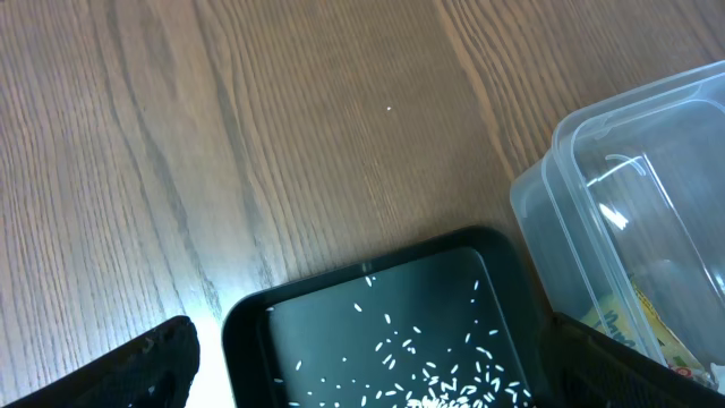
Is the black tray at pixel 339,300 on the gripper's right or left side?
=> Pretty sure it's left.
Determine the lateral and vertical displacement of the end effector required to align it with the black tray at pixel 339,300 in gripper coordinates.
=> It's 18 millimeters left and 103 millimeters down in the gripper's frame.
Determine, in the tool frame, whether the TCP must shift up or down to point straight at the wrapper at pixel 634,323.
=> In the tool frame, the vertical direction toward the wrapper at pixel 634,323 is down.
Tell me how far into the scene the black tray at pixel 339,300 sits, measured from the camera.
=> Around 260 millimeters.
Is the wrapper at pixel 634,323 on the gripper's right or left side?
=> Right, that's it.
